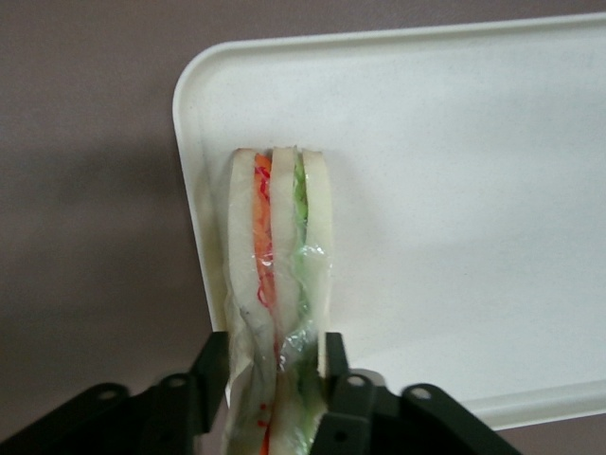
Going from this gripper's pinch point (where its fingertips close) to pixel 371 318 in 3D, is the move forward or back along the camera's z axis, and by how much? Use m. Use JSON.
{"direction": "forward", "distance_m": 0.075}

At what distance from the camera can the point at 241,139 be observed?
0.654 feet

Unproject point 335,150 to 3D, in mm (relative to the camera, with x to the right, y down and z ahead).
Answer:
(17, -46, 206)

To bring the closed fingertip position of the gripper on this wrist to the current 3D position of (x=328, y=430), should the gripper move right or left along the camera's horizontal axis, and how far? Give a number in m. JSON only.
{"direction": "right", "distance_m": 0.017}

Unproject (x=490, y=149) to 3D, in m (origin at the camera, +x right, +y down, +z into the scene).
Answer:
(0.109, -0.049, 0.216)

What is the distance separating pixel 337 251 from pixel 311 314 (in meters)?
0.078

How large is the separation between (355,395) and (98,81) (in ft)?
0.624

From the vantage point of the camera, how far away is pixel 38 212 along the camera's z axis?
0.660 ft

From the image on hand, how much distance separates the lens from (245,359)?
15.1 cm

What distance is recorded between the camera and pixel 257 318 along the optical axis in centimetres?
15.0

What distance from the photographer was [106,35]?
0.181 m

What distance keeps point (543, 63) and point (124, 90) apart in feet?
0.751

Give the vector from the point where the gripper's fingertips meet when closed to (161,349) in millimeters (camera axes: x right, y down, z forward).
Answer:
(-79, 22, 69)

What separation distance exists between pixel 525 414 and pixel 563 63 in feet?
0.804

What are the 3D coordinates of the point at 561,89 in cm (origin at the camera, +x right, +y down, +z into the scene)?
(14.8, -8.3, 21.1)

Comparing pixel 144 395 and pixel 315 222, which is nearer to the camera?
pixel 144 395

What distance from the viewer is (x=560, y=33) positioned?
202mm

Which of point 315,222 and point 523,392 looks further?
point 523,392

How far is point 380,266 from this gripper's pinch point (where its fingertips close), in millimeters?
93

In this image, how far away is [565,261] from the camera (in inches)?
9.60

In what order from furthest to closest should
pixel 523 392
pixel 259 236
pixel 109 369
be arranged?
pixel 523 392 → pixel 109 369 → pixel 259 236

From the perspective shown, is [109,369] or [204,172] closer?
[204,172]

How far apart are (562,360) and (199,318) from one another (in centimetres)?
26.1

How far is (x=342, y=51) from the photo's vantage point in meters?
0.193

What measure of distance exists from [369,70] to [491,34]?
0.070 metres

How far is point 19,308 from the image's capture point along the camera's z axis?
0.215m

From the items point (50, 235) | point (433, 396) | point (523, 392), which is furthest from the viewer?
point (523, 392)
